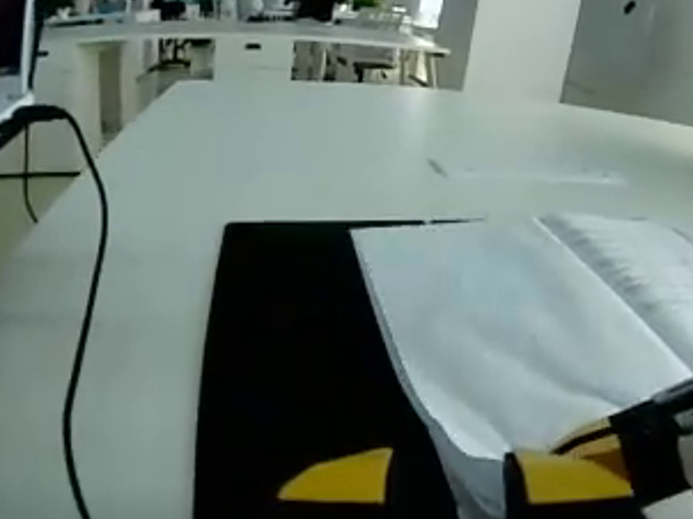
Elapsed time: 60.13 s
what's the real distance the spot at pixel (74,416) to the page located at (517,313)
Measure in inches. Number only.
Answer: 11.5
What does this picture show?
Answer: A gripper with yellow and black parts is over a white table, next to white sheets that lie partly on a flat black rectangle.
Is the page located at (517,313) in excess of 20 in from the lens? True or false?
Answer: false
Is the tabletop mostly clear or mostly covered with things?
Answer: Mostly clear
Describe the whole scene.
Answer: A large white table fills most of the view, with a flat black rectangle and white paper-like sheets near the front. Yellow and black gripper parts show at the bottom, and a black cable runs down the left side. Behind the table is a bright room with more white desks and furniture.
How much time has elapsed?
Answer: 60.13 s
